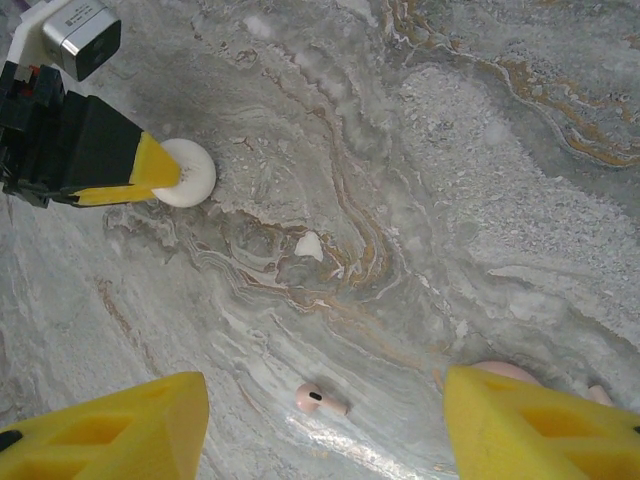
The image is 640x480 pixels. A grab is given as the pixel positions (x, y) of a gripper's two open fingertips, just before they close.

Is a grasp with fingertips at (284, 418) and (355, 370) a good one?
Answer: Yes

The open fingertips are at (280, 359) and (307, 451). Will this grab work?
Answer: No

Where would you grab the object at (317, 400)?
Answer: [[286, 429], [351, 362]]

